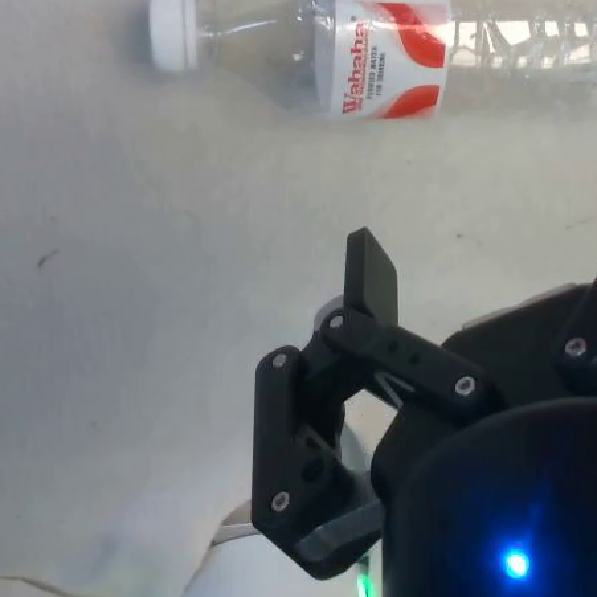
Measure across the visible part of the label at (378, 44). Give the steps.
Real size ≈ 4.8 cm
Edges: (334, 44), (449, 44)
Apparent size = 449 - 334 = 115 px
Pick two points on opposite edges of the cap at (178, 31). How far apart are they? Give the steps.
Real size ≈ 1.8 cm
Edges: (150, 32), (196, 31)
Apparent size = sqrt((196 - 150)^2 + (32 - 31)^2) = 46 px
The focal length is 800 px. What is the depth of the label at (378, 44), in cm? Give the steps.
Distance from the camera = focal length * real size / apparent size = 800 * 4.8 / 115 = 33.4 cm
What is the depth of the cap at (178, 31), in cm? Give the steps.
Distance from the camera = focal length * real size / apparent size = 800 * 1.8 / 46 = 31.3 cm
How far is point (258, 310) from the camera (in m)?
0.479
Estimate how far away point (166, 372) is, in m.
0.494
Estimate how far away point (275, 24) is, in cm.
32.9
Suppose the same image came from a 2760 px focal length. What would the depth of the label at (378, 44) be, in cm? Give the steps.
Distance from the camera = focal length * real size / apparent size = 2760 * 4.8 / 115 = 115.2 cm
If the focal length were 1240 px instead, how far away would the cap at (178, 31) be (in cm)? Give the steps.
Distance from the camera = focal length * real size / apparent size = 1240 * 1.8 / 46 = 48.5 cm
